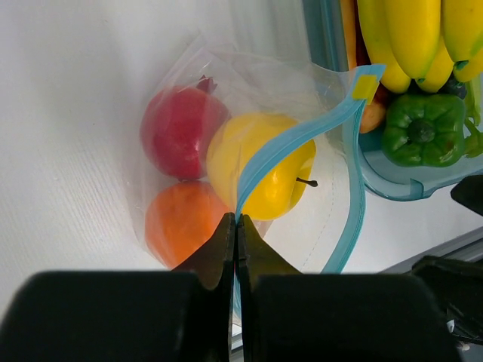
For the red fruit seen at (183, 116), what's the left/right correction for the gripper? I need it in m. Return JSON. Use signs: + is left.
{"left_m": 0.042}

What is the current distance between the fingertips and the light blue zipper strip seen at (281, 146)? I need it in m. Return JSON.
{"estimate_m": 0.044}

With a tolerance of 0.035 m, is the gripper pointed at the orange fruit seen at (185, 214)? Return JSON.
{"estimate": false}

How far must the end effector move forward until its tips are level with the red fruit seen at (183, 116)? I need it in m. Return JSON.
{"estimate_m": 0.095}

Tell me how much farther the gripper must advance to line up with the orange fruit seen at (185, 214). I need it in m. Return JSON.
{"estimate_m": 0.043}

